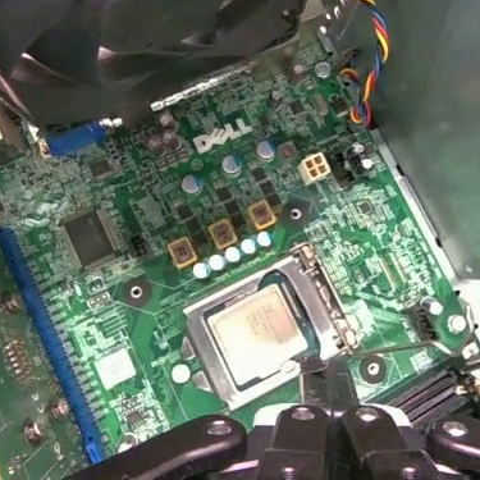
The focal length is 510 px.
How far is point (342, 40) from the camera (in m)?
0.24
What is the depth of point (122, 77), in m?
0.17
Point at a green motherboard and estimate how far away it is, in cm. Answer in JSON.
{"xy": [142, 248], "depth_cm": 21.0}
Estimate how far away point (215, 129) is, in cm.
22.9
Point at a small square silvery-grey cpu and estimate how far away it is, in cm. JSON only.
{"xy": [252, 329], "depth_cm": 20.9}
